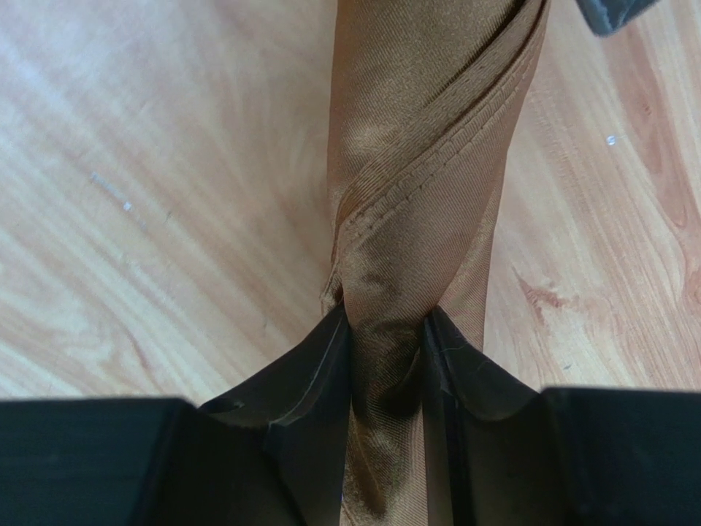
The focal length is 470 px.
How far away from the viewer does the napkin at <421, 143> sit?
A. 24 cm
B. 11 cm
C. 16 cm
B
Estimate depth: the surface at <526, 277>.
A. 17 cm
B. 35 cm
A
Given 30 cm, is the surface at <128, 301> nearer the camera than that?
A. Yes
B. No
A
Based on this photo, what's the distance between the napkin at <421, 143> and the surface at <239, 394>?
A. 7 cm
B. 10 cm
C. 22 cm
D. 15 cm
A
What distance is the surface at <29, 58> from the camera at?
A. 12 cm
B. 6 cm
A
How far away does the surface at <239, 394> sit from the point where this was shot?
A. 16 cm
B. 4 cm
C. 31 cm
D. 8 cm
D
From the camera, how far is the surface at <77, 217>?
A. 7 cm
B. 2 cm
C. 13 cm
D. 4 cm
C
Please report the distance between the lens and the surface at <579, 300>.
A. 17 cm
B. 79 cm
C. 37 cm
A
